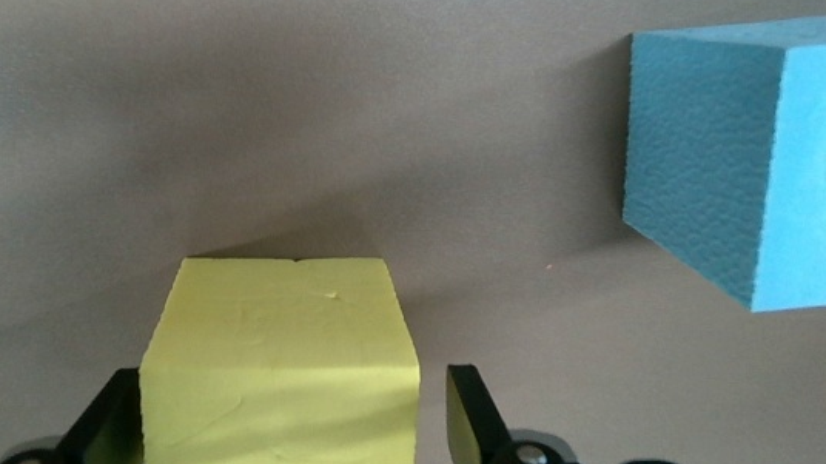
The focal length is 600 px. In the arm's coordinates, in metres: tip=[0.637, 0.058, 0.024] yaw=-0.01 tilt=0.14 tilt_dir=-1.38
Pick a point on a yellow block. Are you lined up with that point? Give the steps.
Yellow block: at (279, 366)
Going straight down, the gripper lands at: (297, 384)
Error right in the picture ≈ -0.002 m
Error up in the picture ≈ 0.027 m
Picture right, in the arm's axes = (cos(yaw), sin(yaw)) = (cos(-0.01), sin(-0.01)) = (1.000, -0.010)
Picture up, in the arm's axes = (-sin(yaw), cos(yaw)) = (0.010, 1.000)
Move = error right × picture right + error up × picture up = -0.002 × (1.000, -0.010) + 0.027 × (0.010, 1.000) = (-0.002, 0.027) m
Target = tip + move = (0.637, 0.058) + (-0.002, 0.027) = (0.635, 0.085) m
Distance to move = √((-0.002)² + 0.027²) = 0.027 m
Lined up (within 0.02 m)? 0.027 ≥ 0.02, so no
